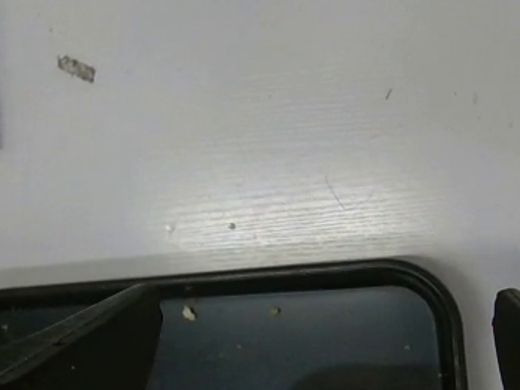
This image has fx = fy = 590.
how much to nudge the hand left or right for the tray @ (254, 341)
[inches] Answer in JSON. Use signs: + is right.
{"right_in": -1.9}
